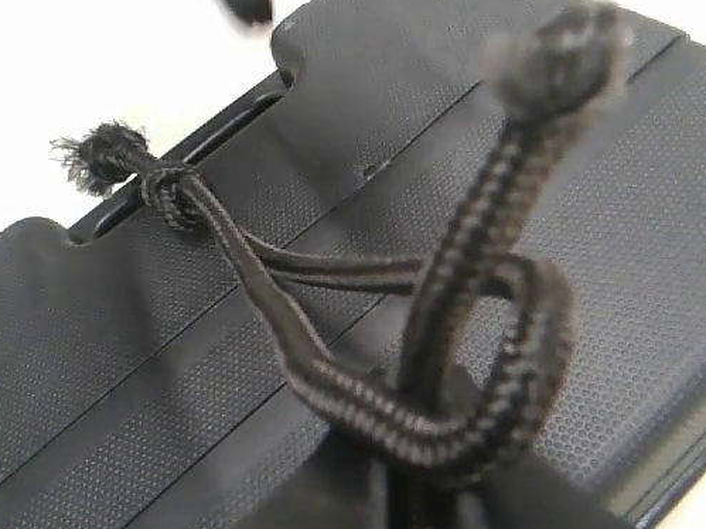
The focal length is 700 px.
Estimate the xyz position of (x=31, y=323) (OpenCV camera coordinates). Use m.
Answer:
(-0.102, 0.019, 0.230)

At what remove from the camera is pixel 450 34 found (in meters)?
0.24

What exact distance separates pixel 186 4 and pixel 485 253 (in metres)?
0.40

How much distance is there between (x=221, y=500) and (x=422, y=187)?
10.2cm

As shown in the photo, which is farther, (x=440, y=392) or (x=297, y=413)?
(x=297, y=413)

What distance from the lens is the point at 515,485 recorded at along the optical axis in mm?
77

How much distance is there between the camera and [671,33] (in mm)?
208

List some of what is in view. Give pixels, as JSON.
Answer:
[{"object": "small frayed knot", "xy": [112, 159]}]

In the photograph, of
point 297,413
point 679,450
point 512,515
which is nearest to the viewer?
point 512,515

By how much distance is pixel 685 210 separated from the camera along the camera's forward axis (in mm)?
172

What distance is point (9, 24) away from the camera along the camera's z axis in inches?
18.98

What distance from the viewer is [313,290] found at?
0.649 ft

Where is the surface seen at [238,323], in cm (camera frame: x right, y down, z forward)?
(-3.3, 1.7, 20.1)

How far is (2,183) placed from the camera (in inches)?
14.97

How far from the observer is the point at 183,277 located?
22.0 centimetres

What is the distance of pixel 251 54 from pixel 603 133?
0.24 m

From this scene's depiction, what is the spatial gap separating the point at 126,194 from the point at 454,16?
13.3 centimetres

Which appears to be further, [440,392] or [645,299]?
[645,299]
